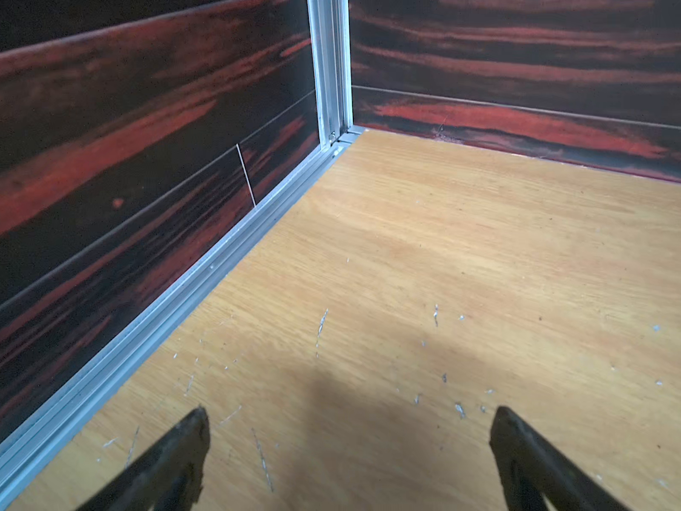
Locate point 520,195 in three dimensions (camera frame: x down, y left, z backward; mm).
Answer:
(-63, -202, -321)

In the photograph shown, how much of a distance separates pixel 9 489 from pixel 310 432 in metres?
0.193

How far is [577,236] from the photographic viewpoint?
0.885ft

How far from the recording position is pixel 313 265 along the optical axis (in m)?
0.268

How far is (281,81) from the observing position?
366 millimetres

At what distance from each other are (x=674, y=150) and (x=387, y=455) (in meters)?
0.409

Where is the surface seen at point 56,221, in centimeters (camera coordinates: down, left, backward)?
(-2.3, 20.4, -20.5)

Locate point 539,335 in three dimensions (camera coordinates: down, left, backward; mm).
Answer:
(54, -143, -206)

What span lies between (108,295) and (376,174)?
30.5cm

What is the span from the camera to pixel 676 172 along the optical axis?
309 mm

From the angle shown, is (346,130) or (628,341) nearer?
(628,341)

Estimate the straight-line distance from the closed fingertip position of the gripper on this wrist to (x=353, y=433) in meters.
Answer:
0.092

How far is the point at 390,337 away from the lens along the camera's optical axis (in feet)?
0.698

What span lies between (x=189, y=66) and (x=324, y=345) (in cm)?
26.2

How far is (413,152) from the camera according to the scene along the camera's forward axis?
400 millimetres

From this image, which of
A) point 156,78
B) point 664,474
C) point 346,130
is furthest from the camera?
point 346,130

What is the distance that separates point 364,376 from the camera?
0.640 feet

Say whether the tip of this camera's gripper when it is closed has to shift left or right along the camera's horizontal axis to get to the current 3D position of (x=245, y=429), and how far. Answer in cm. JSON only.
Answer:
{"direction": "left", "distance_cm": 5.9}

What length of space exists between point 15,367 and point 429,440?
28.9cm

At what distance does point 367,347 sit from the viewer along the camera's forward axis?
0.209m

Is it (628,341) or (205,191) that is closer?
(628,341)

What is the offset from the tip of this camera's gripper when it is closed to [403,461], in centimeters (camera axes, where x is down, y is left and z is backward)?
(5.9, -3.6, -6.7)

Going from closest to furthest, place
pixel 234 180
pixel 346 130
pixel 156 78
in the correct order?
1. pixel 156 78
2. pixel 234 180
3. pixel 346 130

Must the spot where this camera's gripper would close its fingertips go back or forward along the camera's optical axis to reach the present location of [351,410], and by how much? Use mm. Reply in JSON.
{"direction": "forward", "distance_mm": 86}

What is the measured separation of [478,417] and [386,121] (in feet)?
1.216

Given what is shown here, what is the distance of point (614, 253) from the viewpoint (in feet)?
0.828

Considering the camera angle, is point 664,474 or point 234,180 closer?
point 664,474
